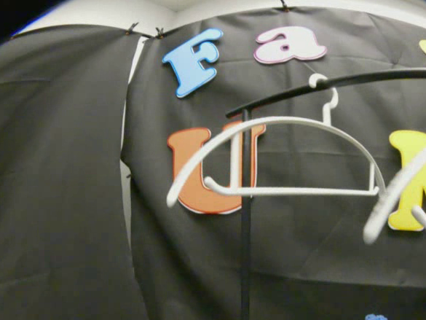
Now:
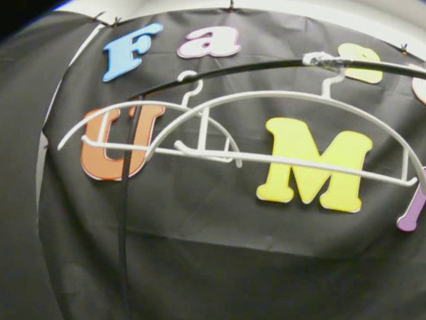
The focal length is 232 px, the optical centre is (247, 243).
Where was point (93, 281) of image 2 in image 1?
[198, 319]
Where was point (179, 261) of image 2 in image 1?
[303, 301]
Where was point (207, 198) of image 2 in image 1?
[336, 230]
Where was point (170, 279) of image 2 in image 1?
out of view
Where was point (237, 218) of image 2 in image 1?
[366, 252]
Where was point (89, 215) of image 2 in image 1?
[192, 252]
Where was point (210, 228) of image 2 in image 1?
[340, 265]
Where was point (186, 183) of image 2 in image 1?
[309, 213]
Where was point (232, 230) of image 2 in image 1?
[365, 266]
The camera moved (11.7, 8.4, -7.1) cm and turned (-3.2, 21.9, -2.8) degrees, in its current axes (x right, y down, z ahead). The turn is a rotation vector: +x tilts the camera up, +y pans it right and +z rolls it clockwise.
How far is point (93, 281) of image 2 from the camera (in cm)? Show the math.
Match in image 1: (198, 319)
Lens distortion: too large to triangulate
Depth ≈ 71.3 cm
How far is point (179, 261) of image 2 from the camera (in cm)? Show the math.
Match in image 1: (303, 301)
Lens distortion: too large to triangulate
Depth ≈ 69.5 cm
